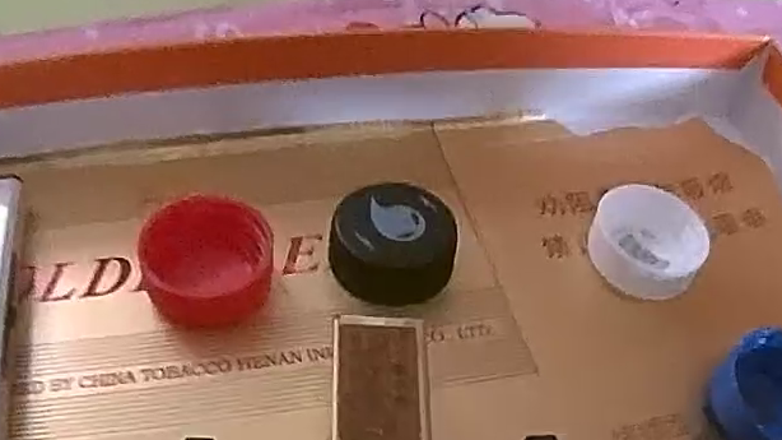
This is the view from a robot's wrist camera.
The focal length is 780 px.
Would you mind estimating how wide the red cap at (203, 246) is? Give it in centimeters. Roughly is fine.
3 cm or so.
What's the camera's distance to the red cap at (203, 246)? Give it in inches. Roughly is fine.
Roughly 7 in from the viewpoint.
